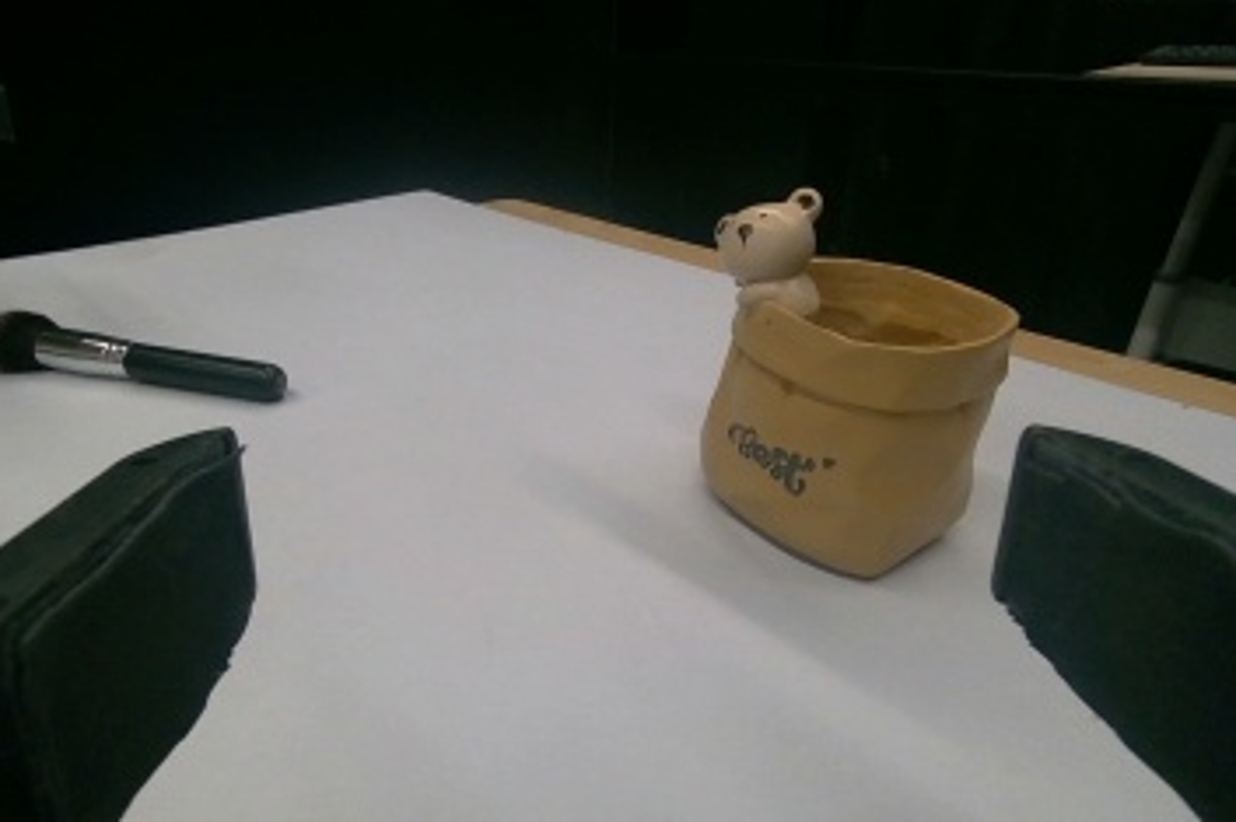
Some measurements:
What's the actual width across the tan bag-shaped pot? about 7.3 cm
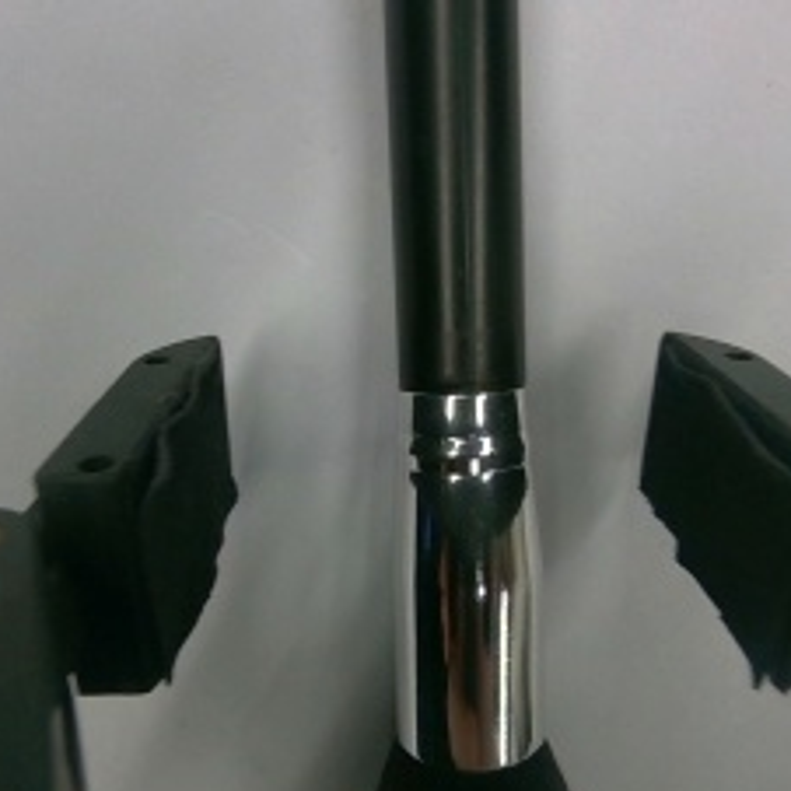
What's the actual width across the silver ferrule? about 1.8 cm
